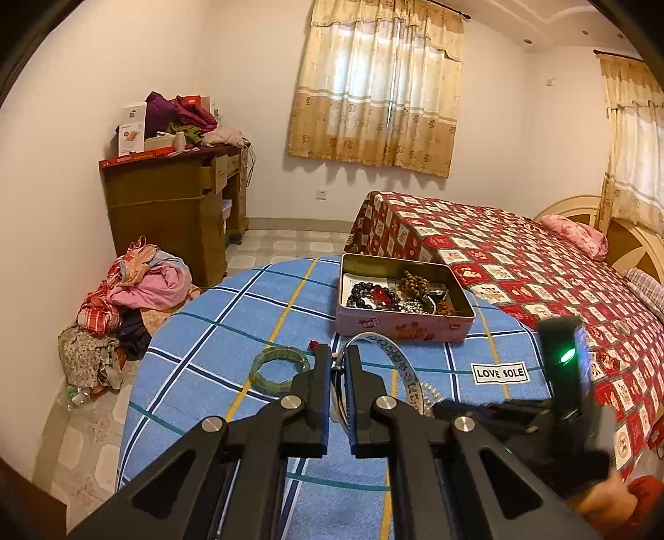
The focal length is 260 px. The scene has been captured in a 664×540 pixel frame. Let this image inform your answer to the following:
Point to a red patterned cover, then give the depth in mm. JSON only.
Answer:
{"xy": [518, 258], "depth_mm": 738}

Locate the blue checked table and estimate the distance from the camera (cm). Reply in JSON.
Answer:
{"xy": [232, 332], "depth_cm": 30.8}

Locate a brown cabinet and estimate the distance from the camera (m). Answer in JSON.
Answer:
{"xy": [174, 208], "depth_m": 0.957}

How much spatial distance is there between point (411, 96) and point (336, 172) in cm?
100.1

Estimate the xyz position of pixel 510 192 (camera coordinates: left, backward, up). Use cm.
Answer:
(-200.8, -227.3, 108.0)

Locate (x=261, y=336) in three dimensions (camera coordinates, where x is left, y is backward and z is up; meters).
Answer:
(0.094, -0.315, -0.064)

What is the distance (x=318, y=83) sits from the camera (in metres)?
1.59

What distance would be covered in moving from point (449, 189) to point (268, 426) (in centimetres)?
267.3

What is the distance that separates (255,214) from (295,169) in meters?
0.55

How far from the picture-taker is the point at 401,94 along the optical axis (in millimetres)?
1686

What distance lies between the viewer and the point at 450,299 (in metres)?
0.41

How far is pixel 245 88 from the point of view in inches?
60.71

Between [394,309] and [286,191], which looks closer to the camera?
[394,309]

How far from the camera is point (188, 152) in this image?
0.84 meters

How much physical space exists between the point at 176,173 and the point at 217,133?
1.735ft

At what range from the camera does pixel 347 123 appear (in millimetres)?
1804

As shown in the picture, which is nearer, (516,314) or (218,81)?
(516,314)

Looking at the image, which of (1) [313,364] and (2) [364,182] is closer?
(1) [313,364]

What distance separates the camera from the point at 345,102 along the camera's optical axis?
5.589ft

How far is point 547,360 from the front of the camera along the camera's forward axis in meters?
0.10

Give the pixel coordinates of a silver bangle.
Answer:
(400, 366)
